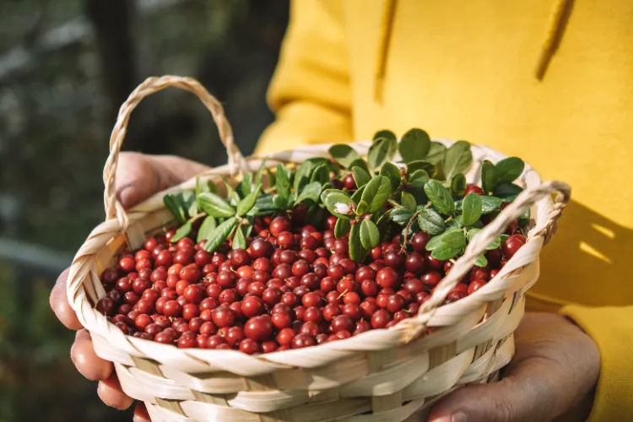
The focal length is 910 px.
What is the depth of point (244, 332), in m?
0.410
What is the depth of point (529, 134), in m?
0.485
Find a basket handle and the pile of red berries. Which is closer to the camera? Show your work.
Basket handle: at (485, 241), depth: about 37.7 cm
Pile of red berries: at (275, 286), depth: about 43.4 cm
Compare the depths: 37.7 < 43.4
Answer: basket handle
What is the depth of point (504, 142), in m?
0.498
